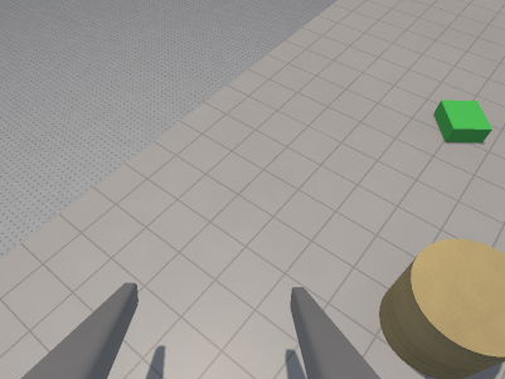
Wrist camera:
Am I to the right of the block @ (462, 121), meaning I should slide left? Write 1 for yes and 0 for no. 0
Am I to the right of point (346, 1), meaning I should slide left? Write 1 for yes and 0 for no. 0
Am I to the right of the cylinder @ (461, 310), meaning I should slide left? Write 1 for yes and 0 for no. 0
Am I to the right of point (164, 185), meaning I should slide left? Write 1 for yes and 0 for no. 1
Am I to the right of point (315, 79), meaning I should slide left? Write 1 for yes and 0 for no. 0
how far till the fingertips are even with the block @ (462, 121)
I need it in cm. 15.7 centimeters along the approach axis.
